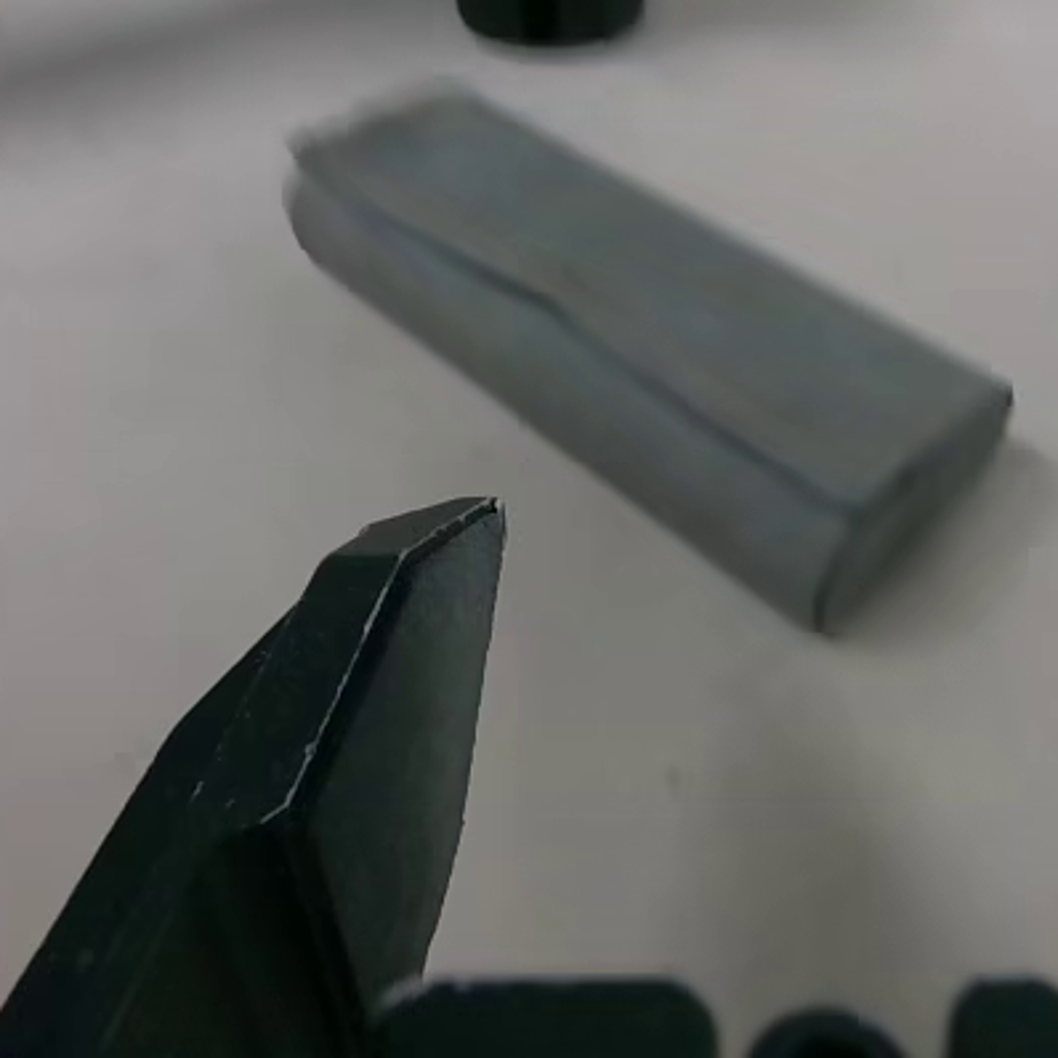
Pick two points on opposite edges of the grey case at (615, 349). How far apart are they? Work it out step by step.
Real span ≈ 5.1 cm
Endpoints: (564, 446), (687, 217)
Span in the image = sqrt((687 - 564)^2 + (446 - 217)^2) = 260 px
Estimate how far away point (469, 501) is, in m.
0.102
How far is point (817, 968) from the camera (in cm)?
13.7
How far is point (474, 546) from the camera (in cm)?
9.7
